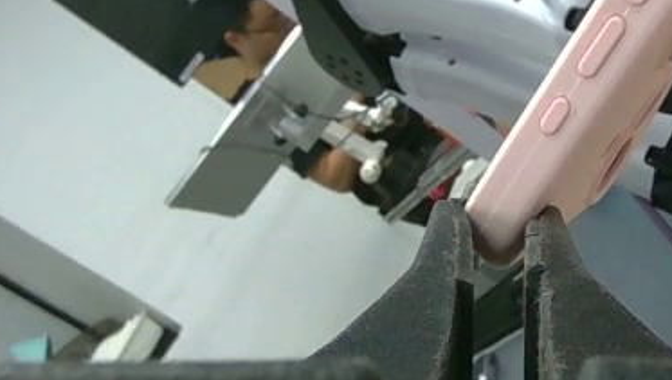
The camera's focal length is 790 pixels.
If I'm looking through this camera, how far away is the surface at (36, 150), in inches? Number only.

114.5

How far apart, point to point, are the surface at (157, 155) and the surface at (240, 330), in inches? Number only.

27.9

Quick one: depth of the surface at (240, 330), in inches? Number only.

114.8

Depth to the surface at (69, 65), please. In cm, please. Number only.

309.5

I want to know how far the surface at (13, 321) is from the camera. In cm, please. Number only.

281.5

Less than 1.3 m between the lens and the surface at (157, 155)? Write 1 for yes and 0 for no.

0

